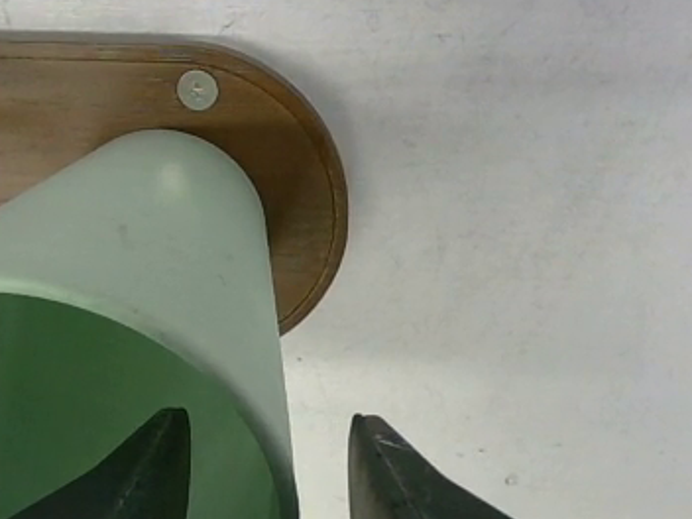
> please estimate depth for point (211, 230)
6.1 in
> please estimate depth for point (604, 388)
11.6 in
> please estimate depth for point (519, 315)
11.1 in
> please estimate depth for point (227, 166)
8.4 in
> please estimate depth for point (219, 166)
8.1 in
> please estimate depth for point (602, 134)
10.1 in
